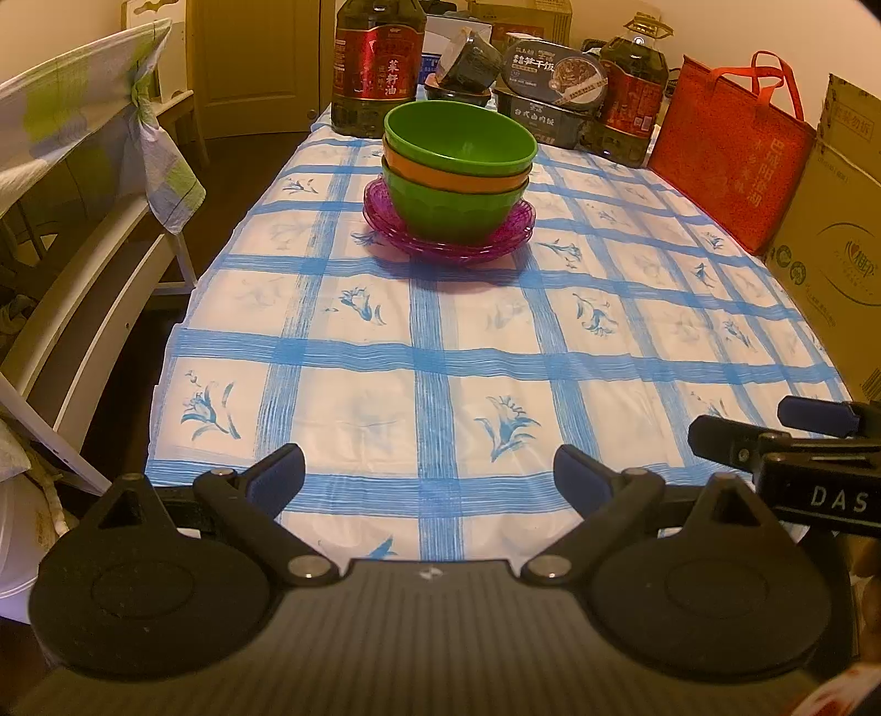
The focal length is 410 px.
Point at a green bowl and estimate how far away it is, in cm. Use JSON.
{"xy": [435, 215], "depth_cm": 36.3}
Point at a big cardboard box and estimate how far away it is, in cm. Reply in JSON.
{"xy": [539, 18], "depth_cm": 124.9}
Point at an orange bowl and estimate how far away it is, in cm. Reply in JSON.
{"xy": [429, 177], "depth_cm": 33.3}
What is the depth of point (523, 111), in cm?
70.3
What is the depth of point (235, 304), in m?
0.345
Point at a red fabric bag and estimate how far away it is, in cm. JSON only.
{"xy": [729, 150], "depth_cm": 55.2}
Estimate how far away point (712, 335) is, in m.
0.399
